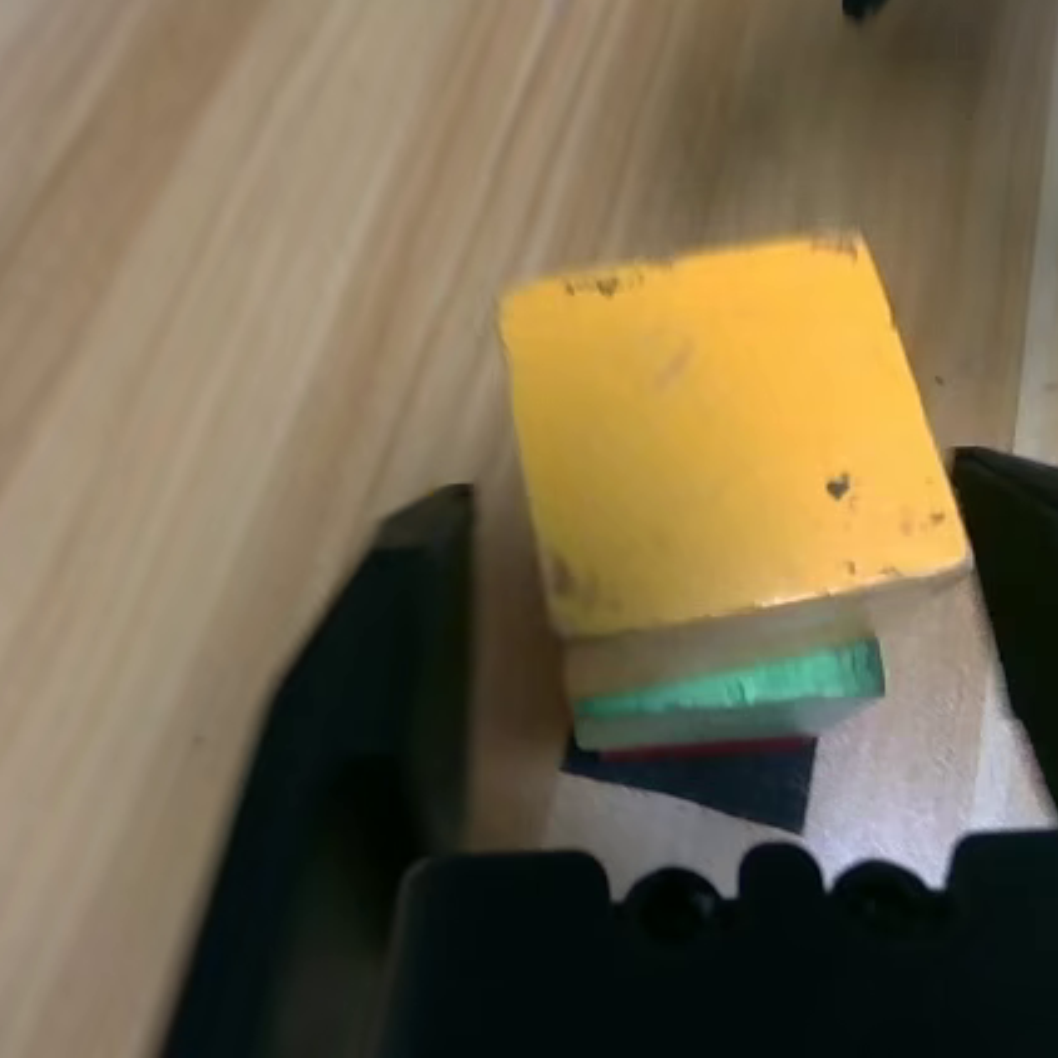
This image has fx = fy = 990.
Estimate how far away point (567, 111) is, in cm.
25.7
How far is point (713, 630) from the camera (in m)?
0.102
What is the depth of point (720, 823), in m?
0.191
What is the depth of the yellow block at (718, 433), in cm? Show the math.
Real size: about 4.2 cm
Edges: (526, 470), (918, 396)
Size in the image = sqrt((918 - 526)^2 + (470 - 396)^2) = 399 px
Distance = focal length * real size / size in the image = 990 * 4.2 / 399 = 10.4 cm
